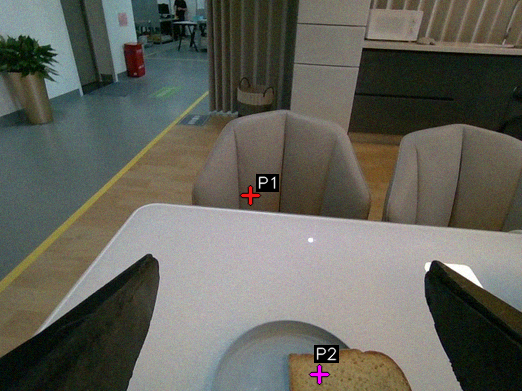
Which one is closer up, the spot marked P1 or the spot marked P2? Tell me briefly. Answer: The spot marked P2, by the look of it.
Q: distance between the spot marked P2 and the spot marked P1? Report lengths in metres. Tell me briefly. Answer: ~0.567 m
